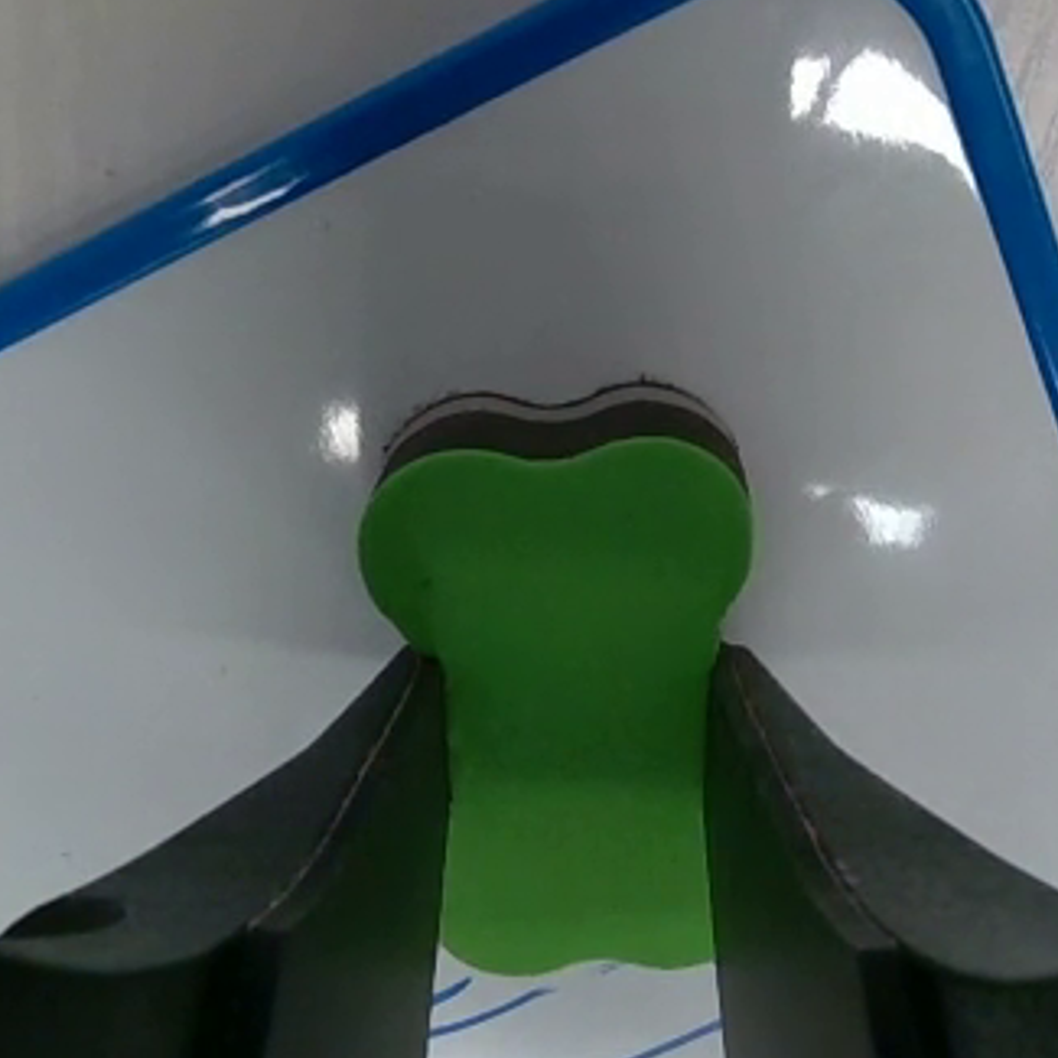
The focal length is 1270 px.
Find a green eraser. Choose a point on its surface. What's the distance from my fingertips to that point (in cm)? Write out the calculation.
Where the fingertips would meet: pixel (574, 682), depth ≈ 14.9 cm
Green eraser: pixel (558, 548), depth ≈ 13.1 cm
Forward = object depth - fingertip depth = 13.1 - 14.9 = -1.8 cm
Right of the fingertips ≈ -0.2 cm
Down from the fingertips ≈ -1.6 cm
Straight-line distance = sqrt(forward^2 + right^2 + down^2) = sqrt((-1.8)^2 + (-0.2)^2 + (-1.6)^2) = 2.4 cm
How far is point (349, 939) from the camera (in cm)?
8.5
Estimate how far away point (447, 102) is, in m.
0.13
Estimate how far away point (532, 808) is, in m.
0.14
